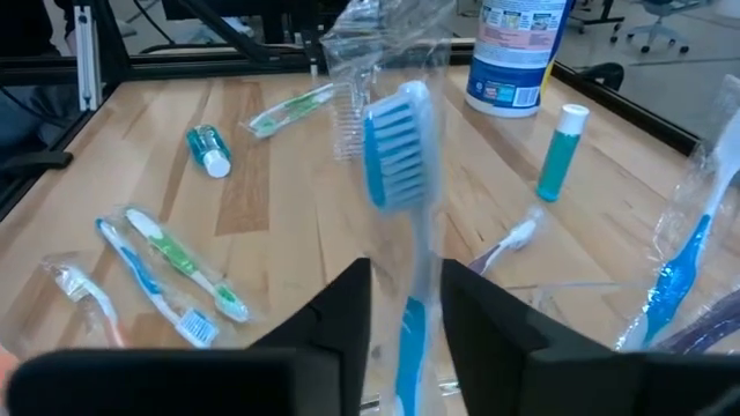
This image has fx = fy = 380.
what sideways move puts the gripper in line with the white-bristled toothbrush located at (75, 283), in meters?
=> 0.226 m to the left.
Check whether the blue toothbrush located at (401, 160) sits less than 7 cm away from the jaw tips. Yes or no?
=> Yes.
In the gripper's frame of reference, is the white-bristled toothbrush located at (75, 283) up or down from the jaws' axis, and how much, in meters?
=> 0.091 m down.
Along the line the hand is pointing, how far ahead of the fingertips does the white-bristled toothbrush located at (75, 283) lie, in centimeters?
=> 14.0 cm.
